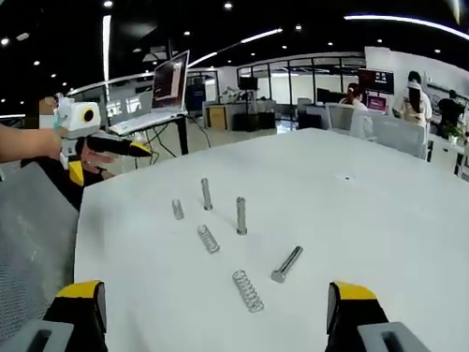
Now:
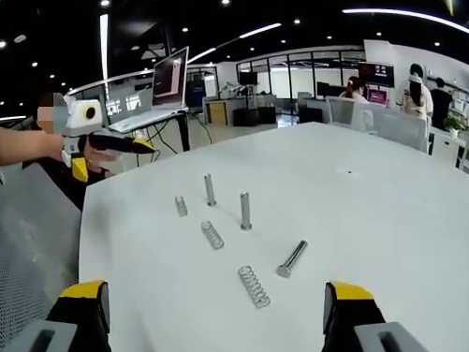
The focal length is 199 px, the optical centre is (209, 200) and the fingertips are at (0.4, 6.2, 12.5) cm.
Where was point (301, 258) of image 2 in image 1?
[296, 263]
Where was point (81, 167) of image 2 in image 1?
[77, 170]
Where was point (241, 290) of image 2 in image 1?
[235, 294]
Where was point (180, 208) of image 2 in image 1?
[176, 211]
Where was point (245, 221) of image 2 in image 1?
[241, 226]
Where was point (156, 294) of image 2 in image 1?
[152, 296]
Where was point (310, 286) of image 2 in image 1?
[305, 291]
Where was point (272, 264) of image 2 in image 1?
[267, 269]
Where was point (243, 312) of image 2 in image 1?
[238, 315]
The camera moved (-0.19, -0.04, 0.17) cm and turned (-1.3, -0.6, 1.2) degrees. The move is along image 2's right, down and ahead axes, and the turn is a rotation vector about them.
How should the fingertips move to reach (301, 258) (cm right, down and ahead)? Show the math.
Same point in image 1: (296, 263)
Lens distortion: too large to triangulate
Depth: about 21.9 cm
Right of the camera: about 11.3 cm
Down from the camera: about 7.1 cm
From the fingertips = (right, down, depth) - fingertips = (11.3, 7.1, 21.9) - (0.4, 6.2, 12.5) = (10.9, 0.9, 9.4) cm
Between the fingers? no
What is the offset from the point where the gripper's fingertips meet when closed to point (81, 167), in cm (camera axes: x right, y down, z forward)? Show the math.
Same point in image 1: (77, 170)
Lens distortion: too large to triangulate
Depth: about 25.8 cm
Right of the camera: about -19.7 cm
Down from the camera: about -5.1 cm
From the fingertips = (right, down, depth) - fingertips = (-19.7, -5.1, 25.8) - (0.4, 6.2, 12.5) = (-20.1, -11.3, 13.3) cm
Between the fingers? no
